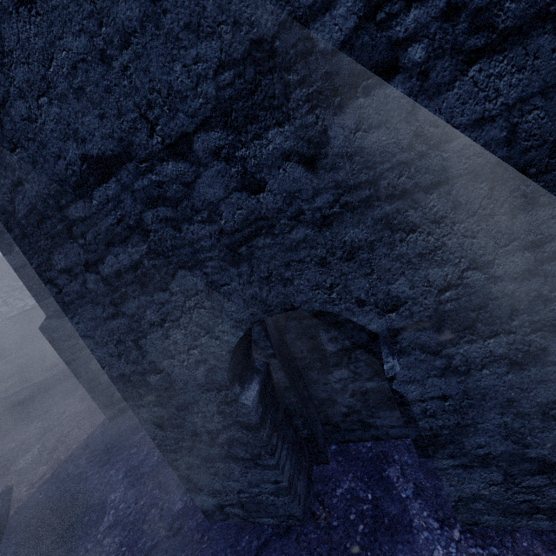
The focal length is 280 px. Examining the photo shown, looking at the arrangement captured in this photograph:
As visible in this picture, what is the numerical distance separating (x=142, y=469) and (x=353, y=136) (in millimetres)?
4846

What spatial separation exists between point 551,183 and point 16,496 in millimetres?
7574

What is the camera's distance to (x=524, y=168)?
1179 millimetres

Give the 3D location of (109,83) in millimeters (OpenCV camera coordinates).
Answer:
(-890, -1029, 1473)

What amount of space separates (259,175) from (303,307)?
0.79 m

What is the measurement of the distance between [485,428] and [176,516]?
3.19 m

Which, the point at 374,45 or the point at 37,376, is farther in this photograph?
the point at 37,376

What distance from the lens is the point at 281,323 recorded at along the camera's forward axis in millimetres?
2648

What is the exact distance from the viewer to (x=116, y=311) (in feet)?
6.76

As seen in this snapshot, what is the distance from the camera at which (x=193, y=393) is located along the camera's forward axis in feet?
7.16

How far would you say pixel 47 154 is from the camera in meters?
1.72

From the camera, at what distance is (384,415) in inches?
108

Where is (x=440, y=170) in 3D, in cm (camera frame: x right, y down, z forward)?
(73, -48, 125)

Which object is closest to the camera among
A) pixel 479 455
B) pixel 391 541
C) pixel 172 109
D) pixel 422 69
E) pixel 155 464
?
pixel 422 69

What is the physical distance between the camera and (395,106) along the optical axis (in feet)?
3.97

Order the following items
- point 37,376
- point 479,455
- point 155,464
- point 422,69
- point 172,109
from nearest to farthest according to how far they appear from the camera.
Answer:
point 422,69 < point 172,109 < point 479,455 < point 155,464 < point 37,376

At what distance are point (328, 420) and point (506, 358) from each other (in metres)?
1.94

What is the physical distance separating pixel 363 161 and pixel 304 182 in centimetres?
30

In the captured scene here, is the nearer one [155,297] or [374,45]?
[374,45]

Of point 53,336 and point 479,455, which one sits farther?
point 53,336

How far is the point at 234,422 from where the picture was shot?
7.17ft

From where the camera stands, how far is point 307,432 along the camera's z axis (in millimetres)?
2768

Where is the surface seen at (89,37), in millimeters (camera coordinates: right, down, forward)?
(-957, -1222, 1414)
